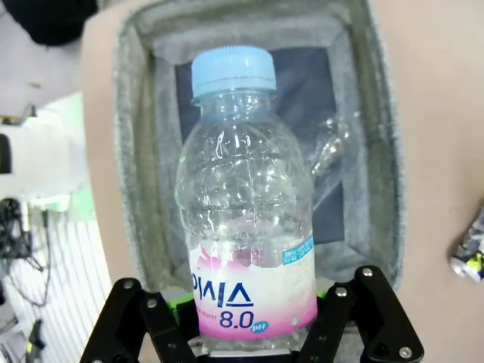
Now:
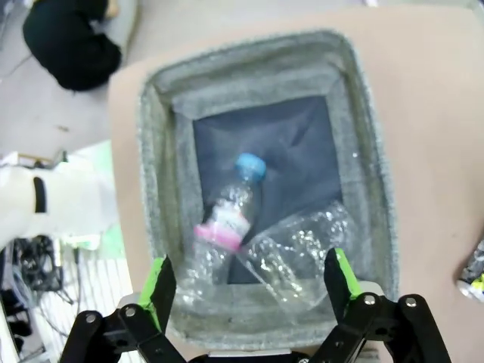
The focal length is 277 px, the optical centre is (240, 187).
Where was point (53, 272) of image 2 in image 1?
[21, 238]
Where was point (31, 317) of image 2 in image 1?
[2, 286]
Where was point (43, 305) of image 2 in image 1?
[13, 274]
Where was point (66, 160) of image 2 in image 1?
[35, 115]
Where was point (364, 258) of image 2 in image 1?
[360, 227]
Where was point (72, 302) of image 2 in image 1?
[42, 269]
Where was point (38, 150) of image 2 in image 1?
[7, 108]
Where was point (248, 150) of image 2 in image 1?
hidden
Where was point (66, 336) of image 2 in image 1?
[38, 305]
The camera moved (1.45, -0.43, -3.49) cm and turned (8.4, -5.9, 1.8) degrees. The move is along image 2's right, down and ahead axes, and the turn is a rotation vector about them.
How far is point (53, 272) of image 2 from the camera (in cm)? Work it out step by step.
Same point in image 1: (21, 238)
Lens distortion: too large to triangulate
Estimated depth ≈ 52.5 cm
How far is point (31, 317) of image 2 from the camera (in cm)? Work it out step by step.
Same point in image 1: (2, 286)
Lens distortion: too large to triangulate
Estimated depth ≈ 56.8 cm
